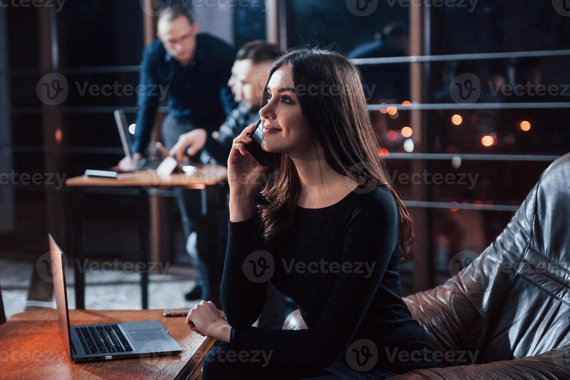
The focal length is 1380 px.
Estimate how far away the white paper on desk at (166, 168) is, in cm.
487.2
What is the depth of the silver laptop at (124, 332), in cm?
318.1
